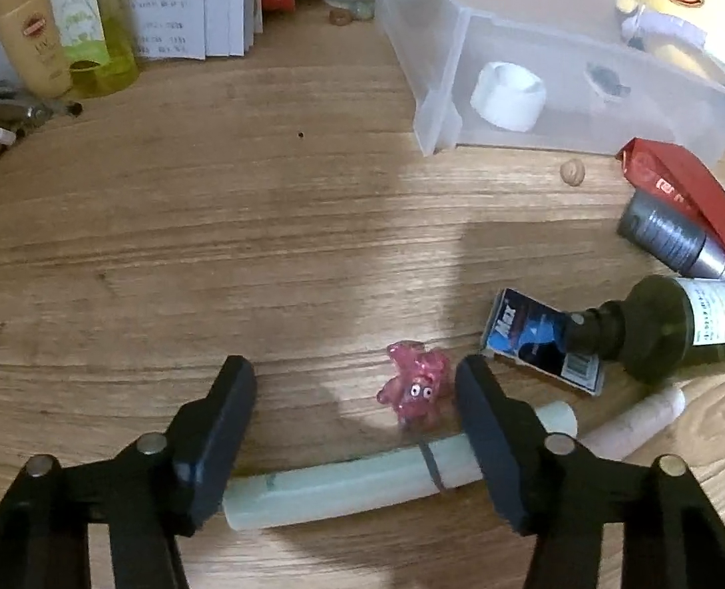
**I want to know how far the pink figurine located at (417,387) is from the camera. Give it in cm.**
~13.0 cm.

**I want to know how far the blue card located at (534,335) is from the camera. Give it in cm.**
~13.7 cm.

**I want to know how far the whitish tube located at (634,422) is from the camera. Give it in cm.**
~11.4 cm.

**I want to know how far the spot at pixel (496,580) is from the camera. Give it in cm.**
~10.1 cm.

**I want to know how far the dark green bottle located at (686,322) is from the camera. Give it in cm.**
~10.7 cm.

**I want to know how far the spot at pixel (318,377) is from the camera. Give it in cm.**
~13.1 cm.

